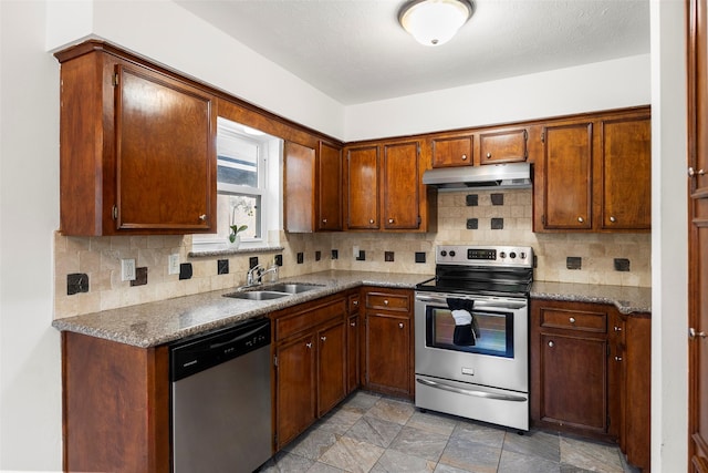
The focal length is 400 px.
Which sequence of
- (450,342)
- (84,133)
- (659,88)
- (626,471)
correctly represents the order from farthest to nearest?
1. (450,342)
2. (626,471)
3. (84,133)
4. (659,88)

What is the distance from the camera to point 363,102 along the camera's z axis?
12.1 feet

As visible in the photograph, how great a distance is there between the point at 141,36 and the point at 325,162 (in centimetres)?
174

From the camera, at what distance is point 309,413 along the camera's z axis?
2541 mm

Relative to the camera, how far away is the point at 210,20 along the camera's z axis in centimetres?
225

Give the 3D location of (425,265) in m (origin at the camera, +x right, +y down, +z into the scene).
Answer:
(0.65, 0.26, 3.61)

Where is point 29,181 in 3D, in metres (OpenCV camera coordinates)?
(-1.44, -0.25, 1.77)

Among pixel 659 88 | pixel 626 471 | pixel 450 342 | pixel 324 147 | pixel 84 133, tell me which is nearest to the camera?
pixel 659 88

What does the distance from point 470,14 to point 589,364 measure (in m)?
2.21

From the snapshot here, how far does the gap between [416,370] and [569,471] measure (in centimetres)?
109

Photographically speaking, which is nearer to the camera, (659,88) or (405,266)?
(659,88)

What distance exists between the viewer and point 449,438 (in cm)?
256

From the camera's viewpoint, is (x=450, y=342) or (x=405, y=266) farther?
(x=405, y=266)

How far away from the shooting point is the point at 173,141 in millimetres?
2035

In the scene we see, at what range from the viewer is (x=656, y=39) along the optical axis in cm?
147

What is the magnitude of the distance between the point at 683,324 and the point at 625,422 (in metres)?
1.17

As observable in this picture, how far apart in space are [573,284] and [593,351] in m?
0.65

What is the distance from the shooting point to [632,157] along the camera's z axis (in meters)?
2.64

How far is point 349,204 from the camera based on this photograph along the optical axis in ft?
11.9

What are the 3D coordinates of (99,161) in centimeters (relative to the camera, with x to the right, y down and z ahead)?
(-111, -33, 172)

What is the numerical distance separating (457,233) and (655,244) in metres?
1.94

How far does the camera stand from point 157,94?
77.3 inches

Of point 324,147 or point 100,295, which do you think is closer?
point 100,295
